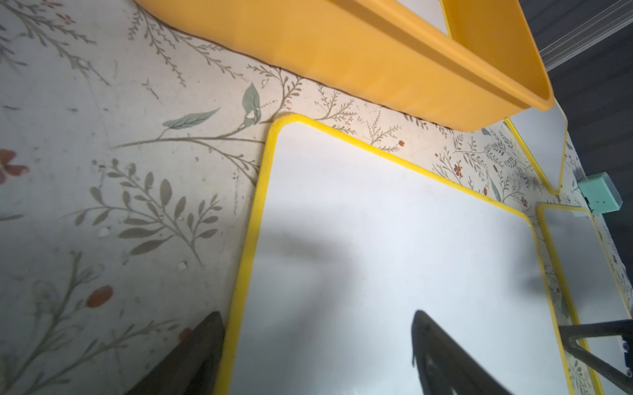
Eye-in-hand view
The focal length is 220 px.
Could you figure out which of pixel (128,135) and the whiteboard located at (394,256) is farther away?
whiteboard located at (394,256)

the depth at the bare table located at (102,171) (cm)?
9.3

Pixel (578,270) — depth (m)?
0.307

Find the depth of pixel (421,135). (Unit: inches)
8.3

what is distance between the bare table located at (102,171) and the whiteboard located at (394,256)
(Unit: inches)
6.3

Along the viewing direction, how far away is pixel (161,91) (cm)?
11.2

